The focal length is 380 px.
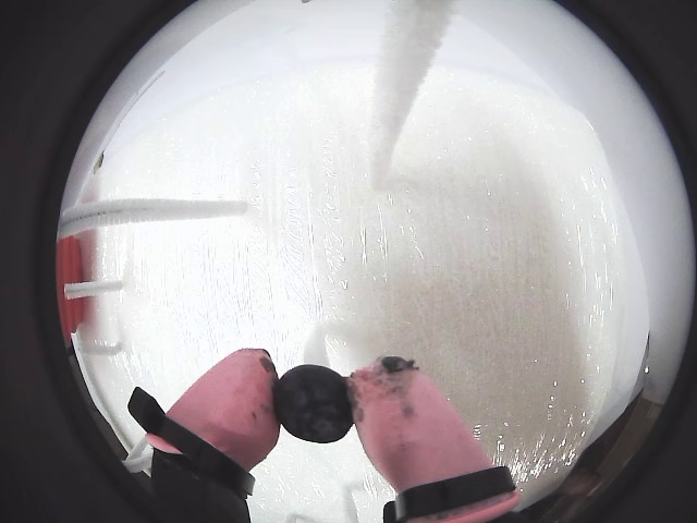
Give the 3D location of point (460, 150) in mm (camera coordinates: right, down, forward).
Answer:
(58, -55, 155)

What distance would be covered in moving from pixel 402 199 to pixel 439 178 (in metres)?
0.02

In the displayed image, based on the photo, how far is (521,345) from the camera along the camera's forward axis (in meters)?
0.15

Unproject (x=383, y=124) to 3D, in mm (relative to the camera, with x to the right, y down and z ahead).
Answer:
(28, -68, 159)

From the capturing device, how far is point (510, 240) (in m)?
0.15

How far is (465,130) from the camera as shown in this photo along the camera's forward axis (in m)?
0.15

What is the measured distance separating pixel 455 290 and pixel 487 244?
2.2 cm

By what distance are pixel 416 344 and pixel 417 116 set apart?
0.310 ft

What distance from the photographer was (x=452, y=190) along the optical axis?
155 mm

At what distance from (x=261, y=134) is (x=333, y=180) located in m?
0.04

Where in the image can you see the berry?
(312, 406)

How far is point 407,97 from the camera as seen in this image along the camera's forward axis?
0.16m

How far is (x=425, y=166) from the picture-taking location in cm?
15.7

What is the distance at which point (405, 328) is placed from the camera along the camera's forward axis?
15.3 cm

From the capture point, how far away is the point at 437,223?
15.5 cm
